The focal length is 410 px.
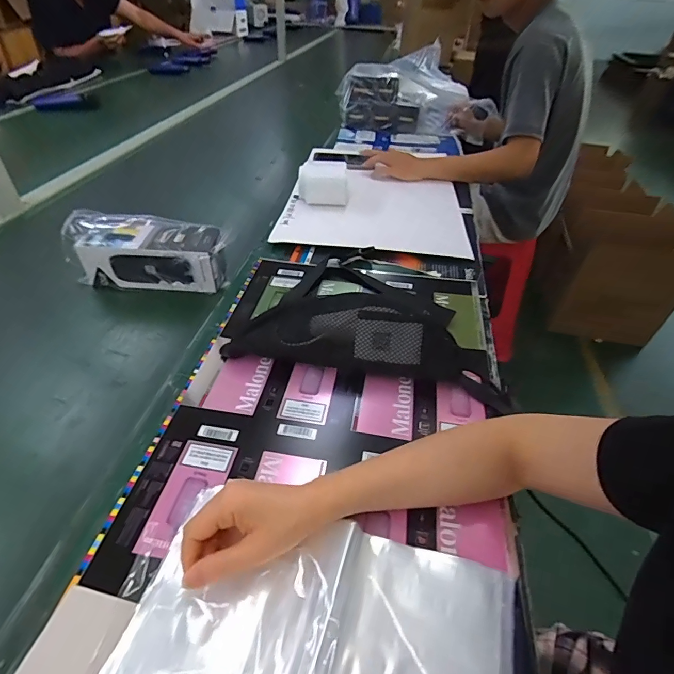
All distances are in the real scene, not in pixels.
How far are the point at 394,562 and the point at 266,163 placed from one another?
110.7 centimetres

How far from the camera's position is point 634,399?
1814 mm

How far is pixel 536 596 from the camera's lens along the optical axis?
1.684 feet

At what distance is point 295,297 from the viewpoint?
1.990 feet

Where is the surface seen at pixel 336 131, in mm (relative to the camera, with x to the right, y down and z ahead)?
(-1, -657, 1315)

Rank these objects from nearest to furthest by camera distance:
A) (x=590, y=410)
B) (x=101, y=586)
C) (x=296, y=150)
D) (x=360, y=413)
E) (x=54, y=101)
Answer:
1. (x=101, y=586)
2. (x=360, y=413)
3. (x=296, y=150)
4. (x=54, y=101)
5. (x=590, y=410)

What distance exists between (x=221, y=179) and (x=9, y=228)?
58.8 cm

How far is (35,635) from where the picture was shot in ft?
1.027

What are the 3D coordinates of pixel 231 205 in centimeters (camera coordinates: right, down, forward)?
(-33.2, -41.4, 129.4)

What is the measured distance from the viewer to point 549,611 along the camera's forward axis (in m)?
0.503

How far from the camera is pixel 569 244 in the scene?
5.040 ft

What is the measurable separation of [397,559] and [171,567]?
192 mm

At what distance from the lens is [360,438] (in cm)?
44.9

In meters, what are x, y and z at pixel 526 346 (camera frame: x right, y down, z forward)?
(0.781, 0.037, 1.691)

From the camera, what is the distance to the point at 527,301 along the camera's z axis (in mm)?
1697

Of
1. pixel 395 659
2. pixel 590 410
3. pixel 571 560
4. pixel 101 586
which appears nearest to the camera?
pixel 395 659

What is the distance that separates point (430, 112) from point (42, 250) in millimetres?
1210

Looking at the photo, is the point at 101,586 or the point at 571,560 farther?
the point at 571,560

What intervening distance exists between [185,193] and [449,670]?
4.291ft

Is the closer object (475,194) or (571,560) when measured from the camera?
(571,560)

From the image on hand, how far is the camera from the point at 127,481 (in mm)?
405

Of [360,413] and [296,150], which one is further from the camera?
[296,150]

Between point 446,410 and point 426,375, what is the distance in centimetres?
4.9
